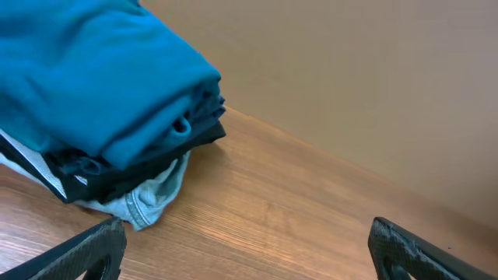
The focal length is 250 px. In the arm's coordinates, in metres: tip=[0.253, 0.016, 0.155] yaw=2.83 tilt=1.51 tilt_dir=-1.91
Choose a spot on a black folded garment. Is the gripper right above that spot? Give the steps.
Black folded garment: pixel (156, 159)
Going straight down, the gripper lands: below the picture
Offset right in the picture ≈ -0.058 m
Offset up in the picture ≈ 0.157 m
Picture right, in the arm's axes = (cos(yaw), sin(yaw)) = (cos(2.83), sin(2.83)) = (-0.952, 0.307)
Picture up, in the arm's axes = (-sin(yaw), cos(yaw)) = (-0.307, -0.952)
Move = offset right * picture right + offset up * picture up = -0.058 * (-0.952, 0.307) + 0.157 * (-0.307, -0.952) = (0.007, -0.167) m
Target = tip + move = (0.253, 0.016) + (0.007, -0.167) = (0.260, -0.151) m
Distance to move = sqrt(0.007^2 + (-0.167)^2) = 0.167 m
Lined up (within 0.02 m)? 0.167 >= 0.02, so no
